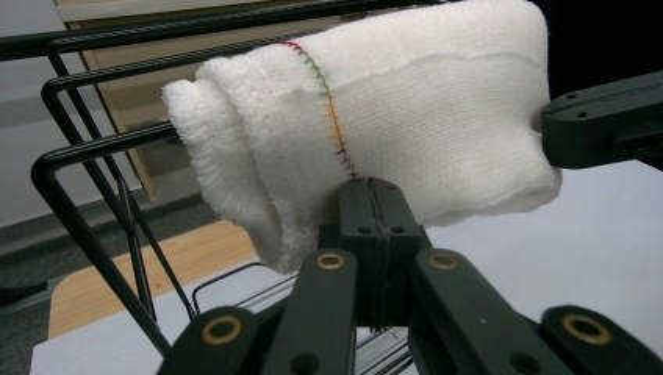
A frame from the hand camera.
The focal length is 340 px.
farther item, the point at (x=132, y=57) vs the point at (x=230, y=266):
The point at (x=132, y=57)
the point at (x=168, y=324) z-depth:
0.32 m
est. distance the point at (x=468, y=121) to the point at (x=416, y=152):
0.02 m
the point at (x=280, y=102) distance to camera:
0.09 m
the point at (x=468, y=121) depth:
0.10 m
